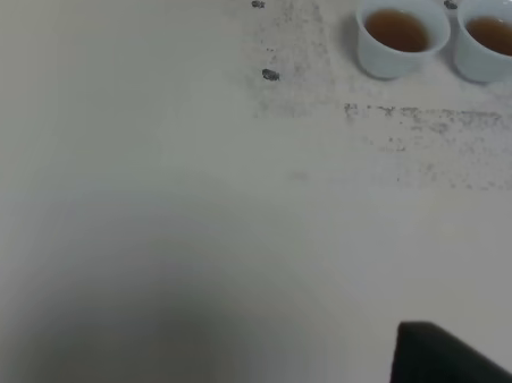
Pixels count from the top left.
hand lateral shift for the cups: right: 168 millimetres
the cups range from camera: 479 millimetres
